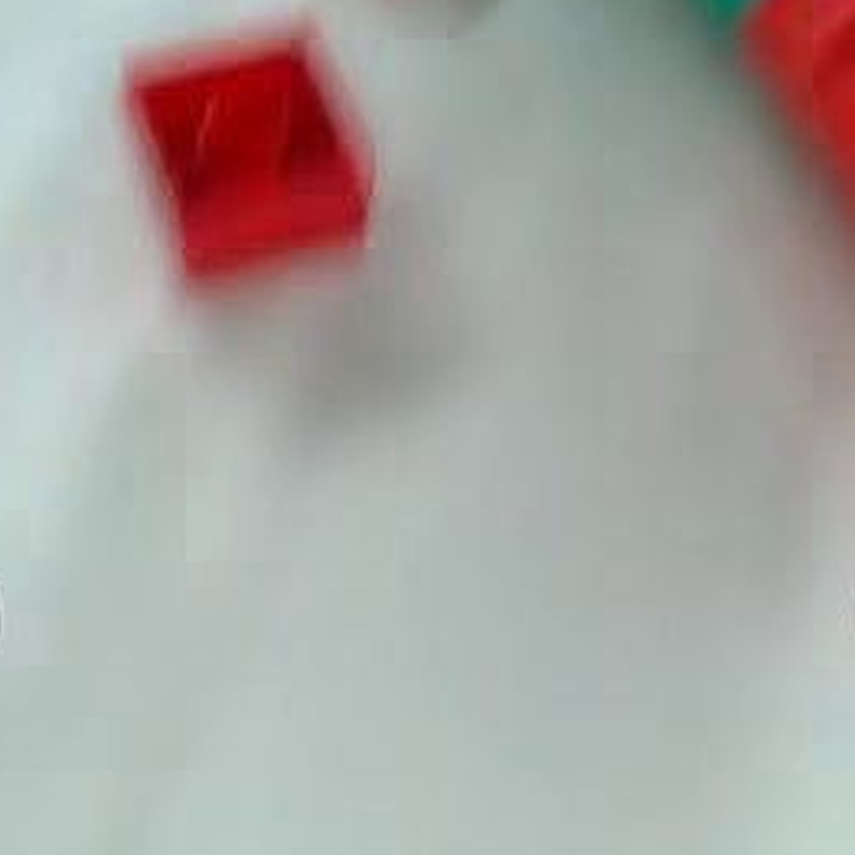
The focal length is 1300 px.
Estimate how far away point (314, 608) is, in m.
0.189
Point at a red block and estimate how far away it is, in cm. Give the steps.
Location: (259, 164)
Edges: (226, 43), (283, 257)
Apparent span = sqrt((283 - 226)^2 + (257 - 43)^2) = 221 px
Actual span: about 3.5 cm
Distance = focal length * actual span / apparent span = 1300 * 3.5 / 221 = 20.6 cm
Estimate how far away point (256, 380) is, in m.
0.205
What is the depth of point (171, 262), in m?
0.214
